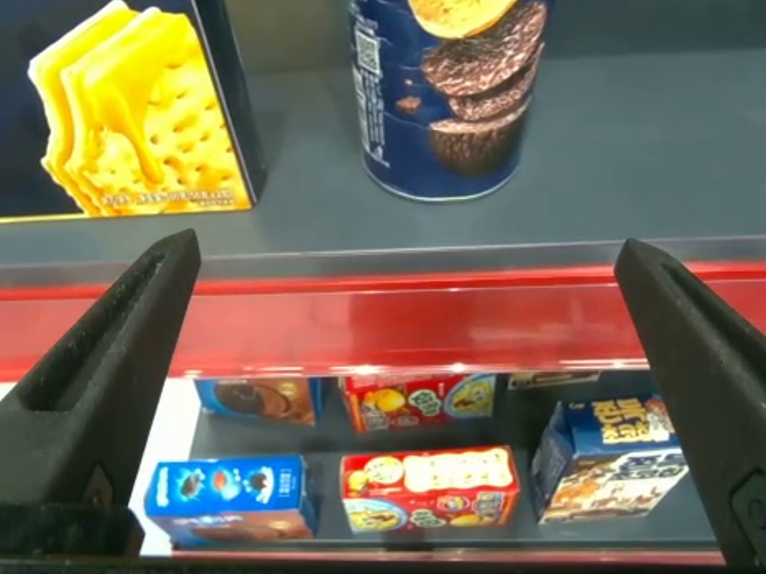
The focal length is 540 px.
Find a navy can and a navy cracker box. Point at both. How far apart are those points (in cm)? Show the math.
Navy can: at (447, 37), depth ≈ 16.0 cm
Navy cracker box: at (607, 467), depth ≈ 40.3 cm
Difference across the image ≈ 26.4 cm
Depth difference = 40.3 − 16.0 = 24.3 cm
Distance = √(difference across the image² + depth difference²) = √(26.4² + 24.3²) = 35.9 cm
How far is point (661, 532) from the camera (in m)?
0.487
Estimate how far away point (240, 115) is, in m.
0.194
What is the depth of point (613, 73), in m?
0.256
